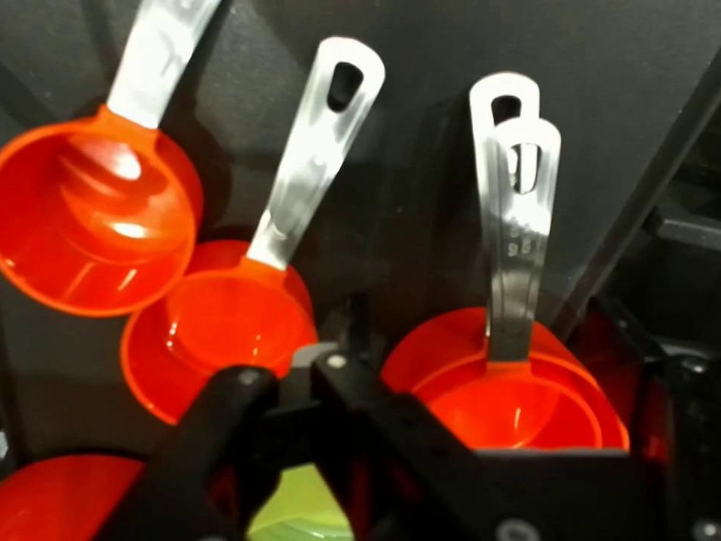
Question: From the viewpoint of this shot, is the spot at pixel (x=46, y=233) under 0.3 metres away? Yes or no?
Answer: Yes.

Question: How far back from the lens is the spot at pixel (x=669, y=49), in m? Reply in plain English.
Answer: The spot at pixel (x=669, y=49) is at a depth of 0.159 metres.

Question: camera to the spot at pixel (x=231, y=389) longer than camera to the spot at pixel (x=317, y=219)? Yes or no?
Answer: No.

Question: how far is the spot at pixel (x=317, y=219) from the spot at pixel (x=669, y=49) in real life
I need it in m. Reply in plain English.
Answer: A straight line from the spot at pixel (x=669, y=49) to the spot at pixel (x=317, y=219) would be 0.122 metres long.

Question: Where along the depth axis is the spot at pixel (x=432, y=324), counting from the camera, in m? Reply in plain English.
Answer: From where the picture was taken, the spot at pixel (x=432, y=324) is about 0.214 metres away.

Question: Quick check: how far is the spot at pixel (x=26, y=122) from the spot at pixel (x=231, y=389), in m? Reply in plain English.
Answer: The vector from the spot at pixel (x=26, y=122) to the spot at pixel (x=231, y=389) has a length of 0.122 metres.

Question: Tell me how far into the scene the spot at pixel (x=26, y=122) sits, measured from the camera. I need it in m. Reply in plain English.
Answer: The distance between the lens and the spot at pixel (x=26, y=122) is 0.174 metres.

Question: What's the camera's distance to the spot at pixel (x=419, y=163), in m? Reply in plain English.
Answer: Seen from the camera, the spot at pixel (x=419, y=163) lies at a depth of 0.182 metres.

